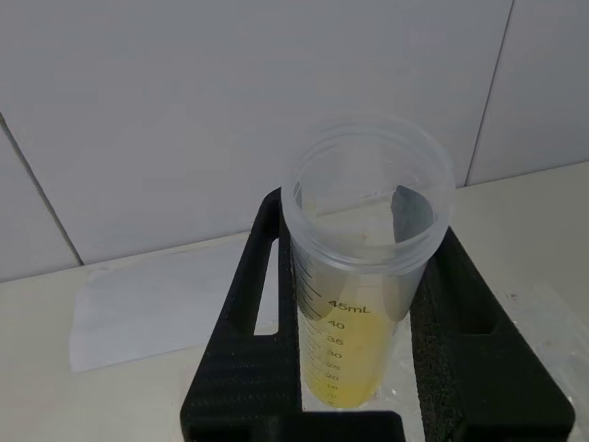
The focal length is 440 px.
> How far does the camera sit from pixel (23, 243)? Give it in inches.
Looks like 15.4 inches.
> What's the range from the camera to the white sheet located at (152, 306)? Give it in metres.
0.373 metres, roughly.
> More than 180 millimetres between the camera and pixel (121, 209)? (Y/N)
Y
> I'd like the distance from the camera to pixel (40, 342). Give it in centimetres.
36.0 centimetres from the camera.
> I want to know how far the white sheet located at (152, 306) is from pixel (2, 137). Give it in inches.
Straight line: 6.7 inches.
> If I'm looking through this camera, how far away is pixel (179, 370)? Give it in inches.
Its depth is about 13.2 inches.
